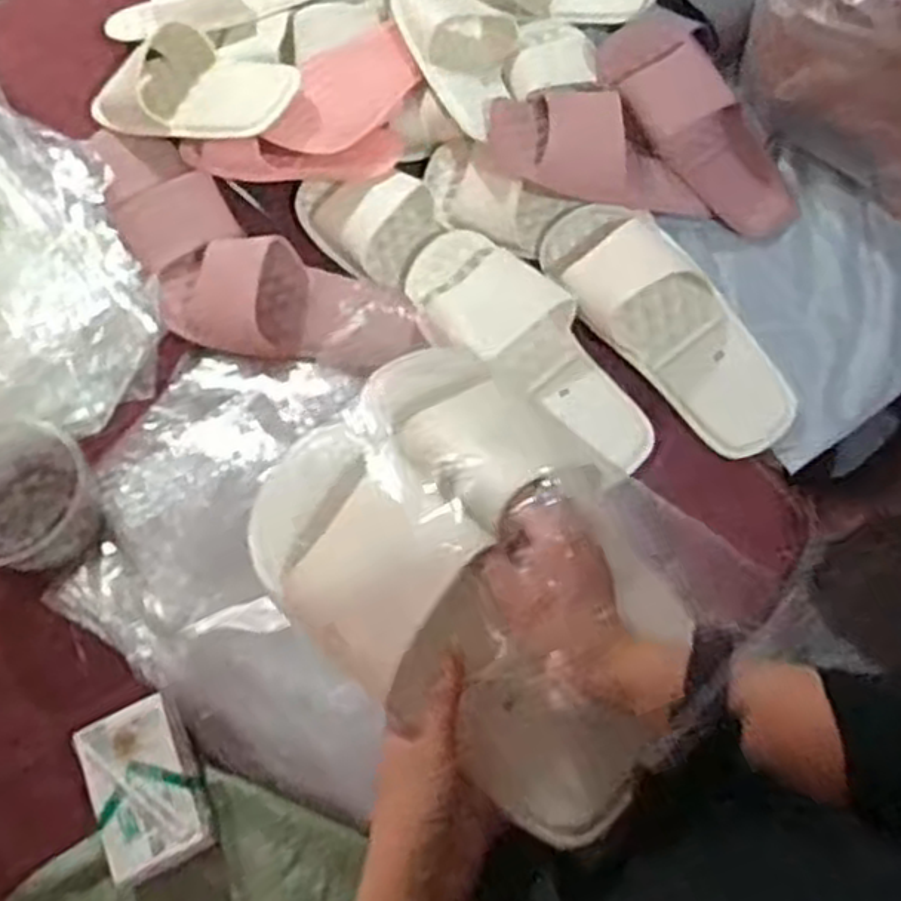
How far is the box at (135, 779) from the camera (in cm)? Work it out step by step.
Edges: (120, 708), (169, 870)
True size parallel to the image plane ≈ 12.0 cm
Apparent size = √((169 − 120)² + (870 − 708)²) = 169 px
Focal length ≈ 1000 px
Depth = focal length × true size / apparent size = 1000 × 12.0 / 169 = 71.0 cm
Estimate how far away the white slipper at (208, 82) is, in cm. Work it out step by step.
Edges: (100, 90), (298, 89)
True size parallel to the image plane ≈ 19.0 cm
Apparent size = √((298 − 100)² + (90 − 89)²) = 198 px
Depth = focal length × true size / apparent size = 1000 × 19.0 / 198 = 96.0 cm
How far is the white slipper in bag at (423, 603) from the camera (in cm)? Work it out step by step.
Edges: (272, 468), (626, 806)
True size parallel to the image plane ≈ 28.1 cm
Apparent size = √((626 − 272)² + (806 − 468)²) = 489 px
Depth = focal length × true size / apparent size = 1000 × 28.1 / 489 = 57.5 cm
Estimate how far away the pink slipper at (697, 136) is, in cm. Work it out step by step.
Edges: (628, 21), (771, 236)
True size parallel to the image plane ≈ 24.7 cm
Apparent size = √((771 − 628)² + (236 − 21)²) = 258 px
Depth = focal length × true size / apparent size = 1000 × 24.7 / 258 = 95.7 cm
